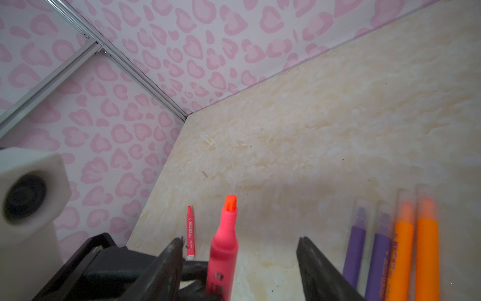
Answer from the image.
To be in the horizontal centre of the wrist-camera image, the purple pen near [351, 269] would need to be nudged to the left.
toward the red pen near [191, 245], the camera-relative depth direction for the pink pen near [219, 279]: farther
As viewed by the camera, the red pen near [191, 245] sits, relative to the gripper fingers, on the left.
The horizontal direction the pink pen near [219, 279] must move in the image to reach the purple pen near [351, 269] is right.
Pushing the pink pen near [219, 279] to the purple pen near [351, 269] moves it, in depth from the camera, farther
